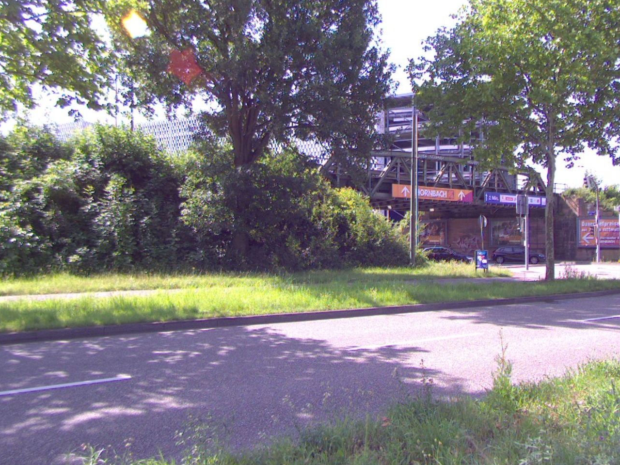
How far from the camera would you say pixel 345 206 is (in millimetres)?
27292

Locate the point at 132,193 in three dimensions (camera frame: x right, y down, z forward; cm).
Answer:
(-819, -174, 2221)

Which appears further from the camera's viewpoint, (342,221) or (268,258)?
(342,221)

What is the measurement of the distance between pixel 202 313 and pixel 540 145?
48.4 feet

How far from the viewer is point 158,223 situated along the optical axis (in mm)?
21917

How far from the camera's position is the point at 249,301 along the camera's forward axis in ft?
34.4

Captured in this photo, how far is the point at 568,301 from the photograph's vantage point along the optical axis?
12.7m

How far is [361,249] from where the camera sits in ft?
85.3

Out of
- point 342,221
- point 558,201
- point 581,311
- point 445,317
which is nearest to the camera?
point 445,317

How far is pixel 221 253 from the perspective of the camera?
21969 millimetres

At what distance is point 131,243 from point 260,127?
7.49 metres

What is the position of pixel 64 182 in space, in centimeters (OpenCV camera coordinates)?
(-1068, -211, 2101)

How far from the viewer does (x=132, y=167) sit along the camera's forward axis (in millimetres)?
24488

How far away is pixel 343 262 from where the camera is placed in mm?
24842

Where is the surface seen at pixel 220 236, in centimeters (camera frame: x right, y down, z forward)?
(-439, 20, 2353)

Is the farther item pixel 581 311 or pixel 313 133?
pixel 313 133

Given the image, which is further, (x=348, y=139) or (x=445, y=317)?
(x=348, y=139)

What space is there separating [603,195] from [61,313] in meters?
52.7

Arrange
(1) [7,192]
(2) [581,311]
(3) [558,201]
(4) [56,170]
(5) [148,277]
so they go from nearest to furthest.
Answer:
(2) [581,311] → (5) [148,277] → (1) [7,192] → (4) [56,170] → (3) [558,201]

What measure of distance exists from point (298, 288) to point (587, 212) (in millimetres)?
44573

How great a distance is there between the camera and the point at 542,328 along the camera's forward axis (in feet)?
27.9

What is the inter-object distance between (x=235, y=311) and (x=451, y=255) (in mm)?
22814

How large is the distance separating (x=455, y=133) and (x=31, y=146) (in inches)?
820
